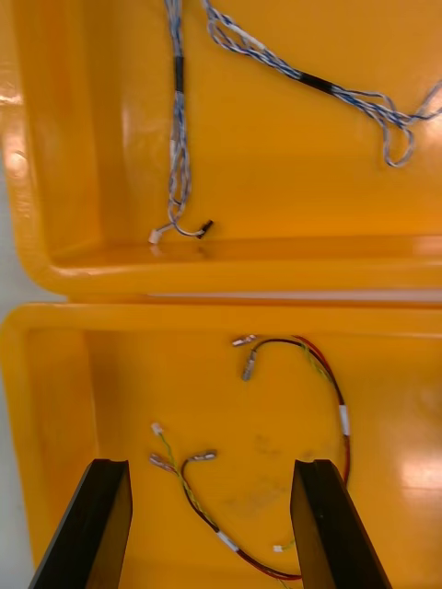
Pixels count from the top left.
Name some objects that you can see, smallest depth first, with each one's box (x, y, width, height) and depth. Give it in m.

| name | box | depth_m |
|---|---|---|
| blue and white cable | [202, 0, 240, 167] | 0.207 |
| yellow plastic bin | [0, 0, 442, 298] | 0.223 |
| blue and white cable | [149, 0, 63, 244] | 0.229 |
| red and black cable | [180, 336, 171, 245] | 0.245 |
| yellow plastic bin | [0, 304, 442, 285] | 0.264 |

